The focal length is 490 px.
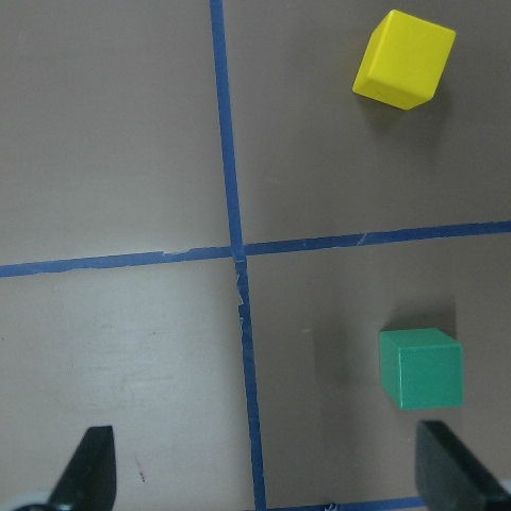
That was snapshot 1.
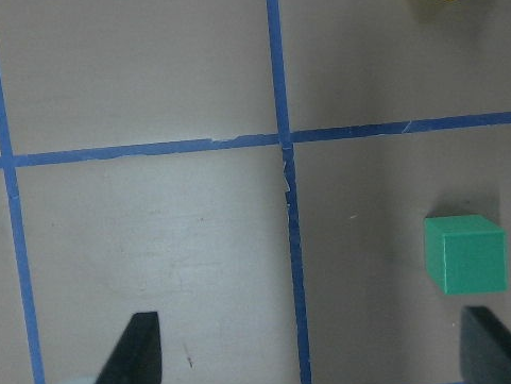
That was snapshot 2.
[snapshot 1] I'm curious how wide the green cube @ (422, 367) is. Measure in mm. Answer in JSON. {"answer_mm": 64}
